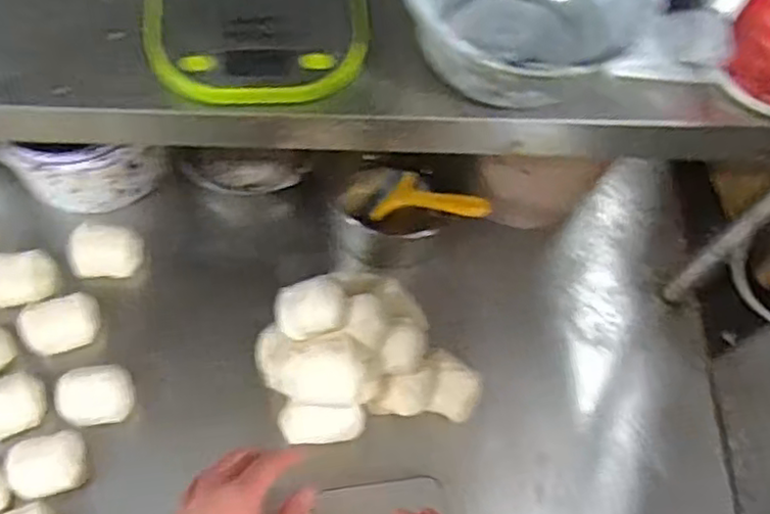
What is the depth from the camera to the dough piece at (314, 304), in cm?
64.6
